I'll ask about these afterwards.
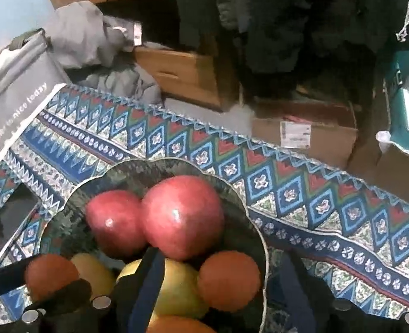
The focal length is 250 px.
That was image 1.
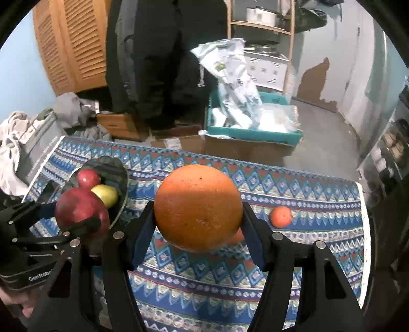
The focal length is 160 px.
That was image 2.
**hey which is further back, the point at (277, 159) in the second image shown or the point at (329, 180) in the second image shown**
the point at (277, 159) in the second image shown

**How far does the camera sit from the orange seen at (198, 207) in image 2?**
9.0 cm

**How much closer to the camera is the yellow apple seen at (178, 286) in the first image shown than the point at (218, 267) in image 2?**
7.5 cm

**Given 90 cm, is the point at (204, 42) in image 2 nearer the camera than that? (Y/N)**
Y

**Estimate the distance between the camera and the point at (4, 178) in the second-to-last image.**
36.3 cm

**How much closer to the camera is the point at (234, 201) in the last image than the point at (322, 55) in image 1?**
37.7 cm

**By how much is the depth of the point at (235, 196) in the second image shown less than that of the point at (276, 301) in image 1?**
9.3 cm

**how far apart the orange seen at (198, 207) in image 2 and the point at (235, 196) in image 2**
2.6 cm

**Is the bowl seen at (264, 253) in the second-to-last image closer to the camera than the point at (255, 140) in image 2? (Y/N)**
Y

